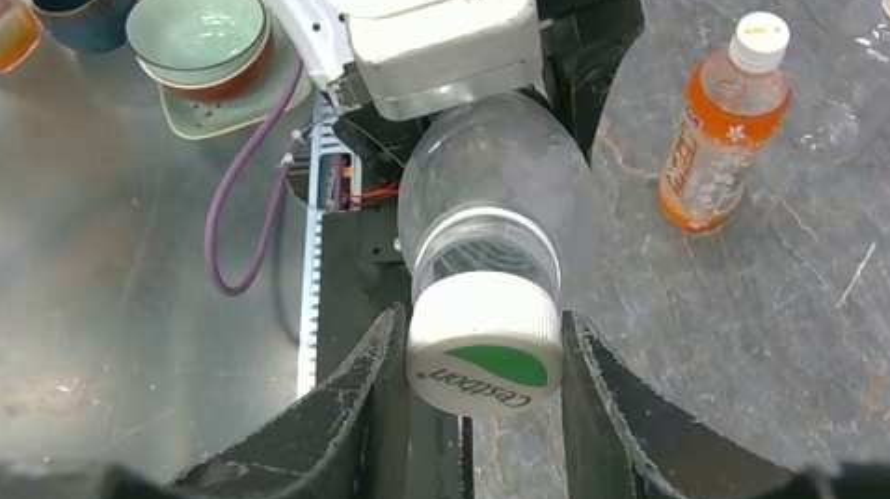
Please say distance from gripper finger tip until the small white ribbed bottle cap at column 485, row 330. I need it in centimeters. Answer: 2 centimeters.
